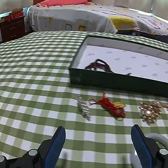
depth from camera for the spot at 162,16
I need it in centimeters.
133.0 cm.
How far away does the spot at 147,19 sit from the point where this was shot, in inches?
41.9 in.
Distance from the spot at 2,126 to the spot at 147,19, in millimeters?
1444 mm.
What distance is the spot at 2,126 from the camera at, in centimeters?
15.6 cm.
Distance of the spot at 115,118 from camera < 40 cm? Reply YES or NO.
YES.
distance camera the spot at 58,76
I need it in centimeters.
25.5 cm.
